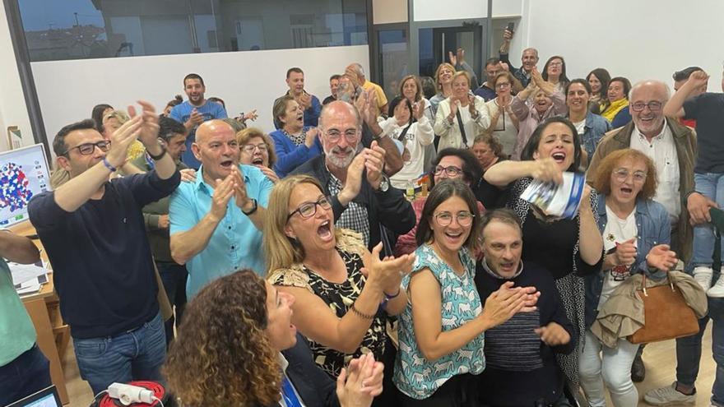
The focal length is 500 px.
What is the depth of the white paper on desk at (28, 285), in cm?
302.0
